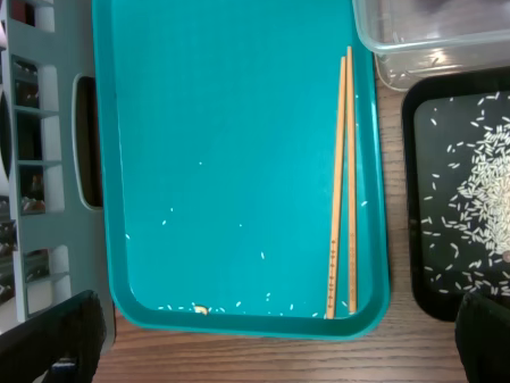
* **the teal tray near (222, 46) distance along gripper axis:** 32.6 cm
* **TCP lateral offset to the teal tray:** left: 6.0 cm
* **the teal tray above/below tool axis (wrist cam):** up: 3.7 cm
